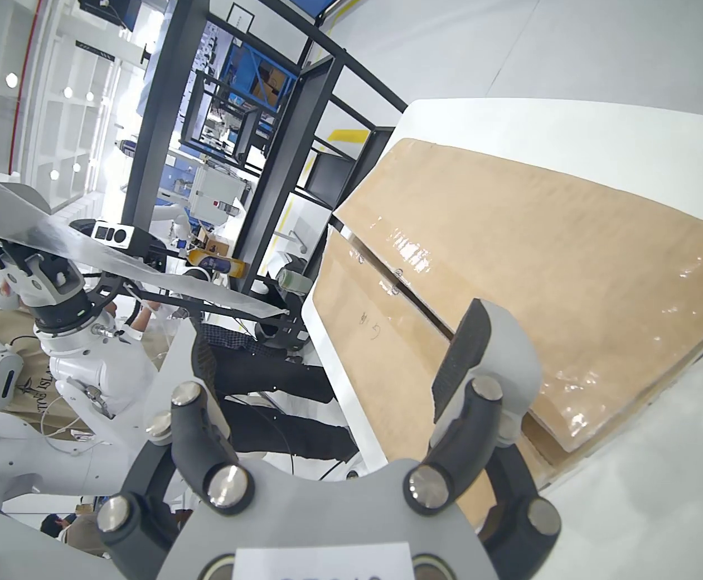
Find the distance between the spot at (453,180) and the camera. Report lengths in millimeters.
Seen from the camera, the spot at (453,180) lies at a depth of 234 millimetres.
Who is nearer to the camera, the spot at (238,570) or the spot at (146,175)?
When the spot at (238,570) and the spot at (146,175) are compared by distance to the camera, the closer is the spot at (238,570).
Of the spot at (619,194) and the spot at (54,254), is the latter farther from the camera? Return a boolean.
true
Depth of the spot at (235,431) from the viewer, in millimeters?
The spot at (235,431) lies at roughly 862 millimetres from the camera.
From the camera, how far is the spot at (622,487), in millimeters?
From where the picture was taken, the spot at (622,487) is about 217 millimetres away.
